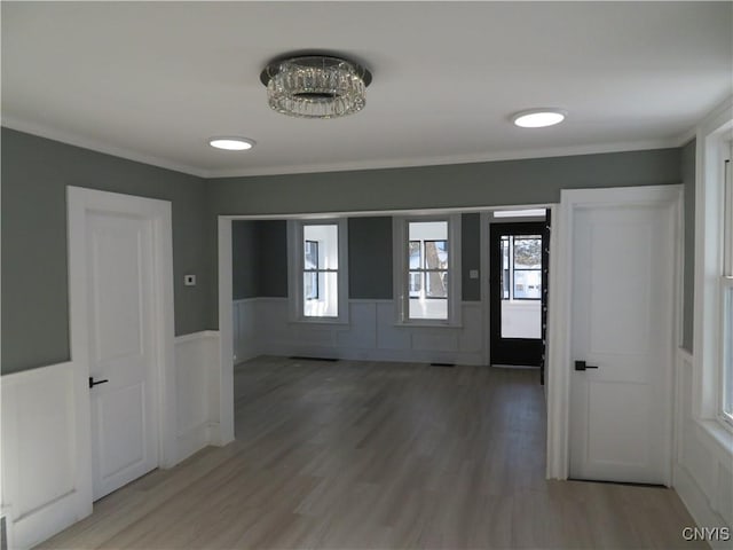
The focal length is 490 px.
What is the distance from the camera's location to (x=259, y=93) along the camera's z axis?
221cm

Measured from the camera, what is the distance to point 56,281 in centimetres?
287

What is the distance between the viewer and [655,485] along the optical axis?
3.37 metres

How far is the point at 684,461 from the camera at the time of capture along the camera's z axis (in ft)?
10.2

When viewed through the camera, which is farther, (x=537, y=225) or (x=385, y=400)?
(x=537, y=225)

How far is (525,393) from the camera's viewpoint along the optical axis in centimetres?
571

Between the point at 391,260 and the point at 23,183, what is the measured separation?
5436 mm

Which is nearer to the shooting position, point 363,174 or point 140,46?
point 140,46

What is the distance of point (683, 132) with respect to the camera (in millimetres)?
2965

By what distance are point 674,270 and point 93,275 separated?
3.83 meters

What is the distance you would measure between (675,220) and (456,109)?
182 cm

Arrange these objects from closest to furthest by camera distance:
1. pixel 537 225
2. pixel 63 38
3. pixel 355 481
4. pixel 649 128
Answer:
1. pixel 63 38
2. pixel 649 128
3. pixel 355 481
4. pixel 537 225

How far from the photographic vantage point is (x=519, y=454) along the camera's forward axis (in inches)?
156

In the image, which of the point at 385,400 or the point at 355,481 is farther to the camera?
the point at 385,400

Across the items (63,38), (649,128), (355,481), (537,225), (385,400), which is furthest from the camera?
(537,225)

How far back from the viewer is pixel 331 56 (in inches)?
70.5

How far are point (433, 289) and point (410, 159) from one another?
4.06m

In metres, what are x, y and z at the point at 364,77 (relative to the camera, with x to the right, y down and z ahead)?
(-0.01, -0.79, 1.94)

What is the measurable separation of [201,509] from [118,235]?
191 centimetres

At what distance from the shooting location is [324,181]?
12.9 ft

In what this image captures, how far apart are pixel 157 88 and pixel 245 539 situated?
2423mm

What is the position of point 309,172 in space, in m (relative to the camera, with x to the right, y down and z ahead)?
(-0.46, -0.83, 3.95)

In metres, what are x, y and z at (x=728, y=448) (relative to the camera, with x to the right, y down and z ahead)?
(1.72, 0.82, 2.31)
